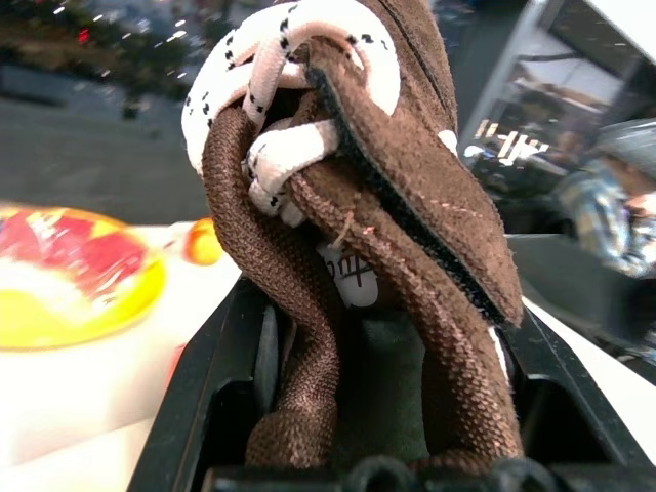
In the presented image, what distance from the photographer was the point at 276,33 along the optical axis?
0.061 meters

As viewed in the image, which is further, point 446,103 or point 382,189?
point 446,103

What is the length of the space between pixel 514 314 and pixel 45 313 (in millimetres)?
357

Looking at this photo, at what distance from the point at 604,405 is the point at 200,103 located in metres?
0.082

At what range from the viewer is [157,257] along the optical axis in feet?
1.402

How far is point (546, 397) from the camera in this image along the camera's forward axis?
0.210ft

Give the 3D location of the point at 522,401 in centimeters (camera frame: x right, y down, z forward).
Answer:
(3.1, 2.4, 6.4)

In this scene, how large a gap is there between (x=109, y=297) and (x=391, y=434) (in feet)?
1.135

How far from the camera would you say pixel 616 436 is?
0.188 feet

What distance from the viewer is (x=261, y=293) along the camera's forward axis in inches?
2.95

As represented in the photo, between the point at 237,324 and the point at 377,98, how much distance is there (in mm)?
43

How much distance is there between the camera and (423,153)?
0.207 feet

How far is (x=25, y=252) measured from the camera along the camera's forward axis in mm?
335

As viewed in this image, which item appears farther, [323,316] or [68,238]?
[68,238]

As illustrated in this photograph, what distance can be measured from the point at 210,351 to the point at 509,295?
0.047m

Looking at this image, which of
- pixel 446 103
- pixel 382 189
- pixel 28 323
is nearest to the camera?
pixel 382 189

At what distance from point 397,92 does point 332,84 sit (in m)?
0.013

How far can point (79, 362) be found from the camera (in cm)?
30.8

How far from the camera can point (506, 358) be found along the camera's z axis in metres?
0.067

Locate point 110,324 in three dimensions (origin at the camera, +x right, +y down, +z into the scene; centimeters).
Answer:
(-18.1, 6.4, 33.7)

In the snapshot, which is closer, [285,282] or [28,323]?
[285,282]

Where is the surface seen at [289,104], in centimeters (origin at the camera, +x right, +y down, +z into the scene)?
(-0.6, -2.4, 6.9)

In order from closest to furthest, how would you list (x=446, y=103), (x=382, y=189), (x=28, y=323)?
(x=382, y=189) → (x=446, y=103) → (x=28, y=323)
